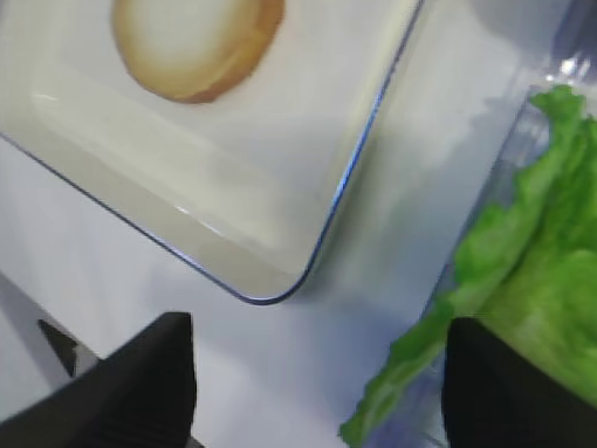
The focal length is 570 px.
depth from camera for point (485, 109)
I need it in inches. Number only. 8.6
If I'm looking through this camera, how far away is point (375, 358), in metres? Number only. 0.245
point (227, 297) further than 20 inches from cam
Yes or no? no
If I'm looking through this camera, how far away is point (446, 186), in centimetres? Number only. 22.6
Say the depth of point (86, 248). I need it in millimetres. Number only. 348
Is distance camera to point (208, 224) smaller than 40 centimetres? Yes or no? yes
